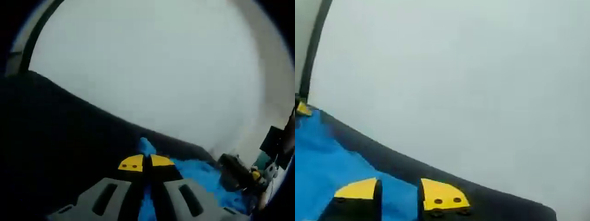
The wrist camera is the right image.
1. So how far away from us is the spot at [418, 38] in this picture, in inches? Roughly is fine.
22in, roughly.
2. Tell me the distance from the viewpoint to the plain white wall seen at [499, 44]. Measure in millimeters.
462mm from the camera.
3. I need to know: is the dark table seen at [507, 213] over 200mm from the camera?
Yes
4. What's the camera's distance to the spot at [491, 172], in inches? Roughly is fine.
Roughly 19in.
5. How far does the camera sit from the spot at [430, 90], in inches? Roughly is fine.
Roughly 22in from the viewpoint.
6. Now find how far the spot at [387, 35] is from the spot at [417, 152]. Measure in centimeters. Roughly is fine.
Best guess: 43cm.
